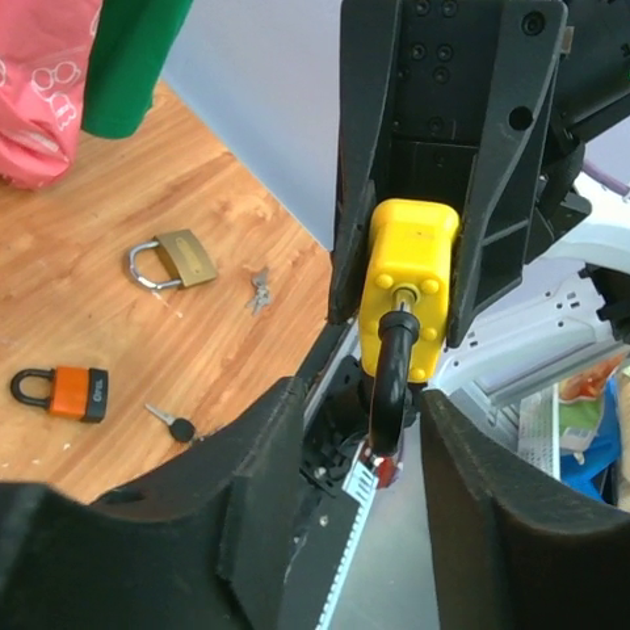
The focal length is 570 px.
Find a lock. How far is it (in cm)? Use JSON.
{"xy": [179, 250], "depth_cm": 63.0}
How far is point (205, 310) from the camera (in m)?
0.638
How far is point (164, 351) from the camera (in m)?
0.574
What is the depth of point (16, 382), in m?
0.453
